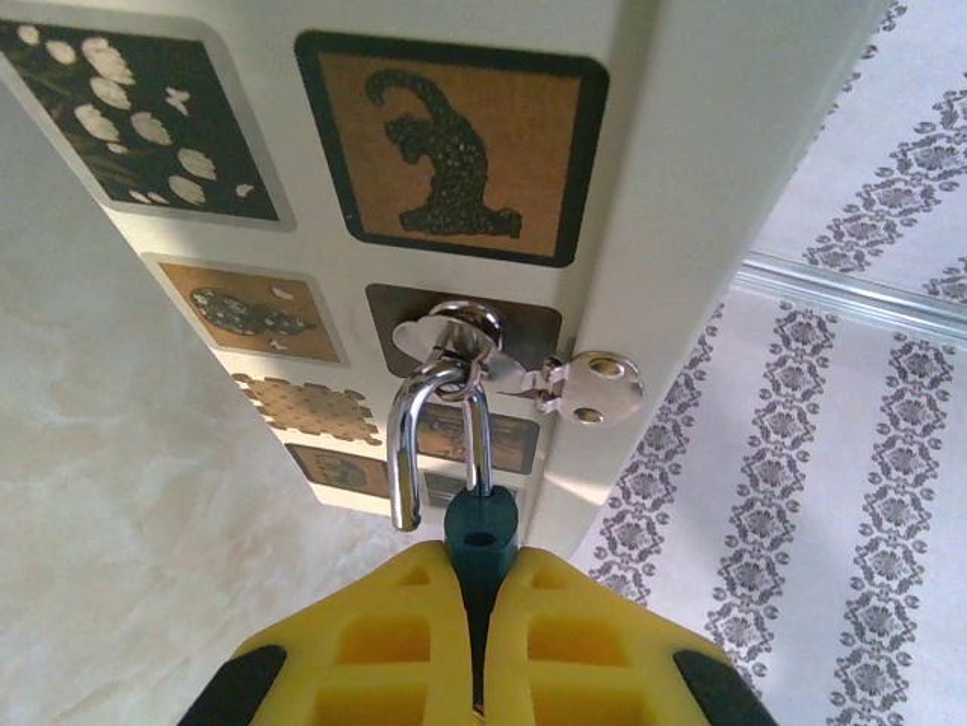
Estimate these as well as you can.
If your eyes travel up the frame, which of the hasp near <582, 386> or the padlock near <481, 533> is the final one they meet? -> The hasp.
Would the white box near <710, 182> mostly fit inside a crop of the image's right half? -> Yes.
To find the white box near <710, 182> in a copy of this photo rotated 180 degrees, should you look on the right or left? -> Left.
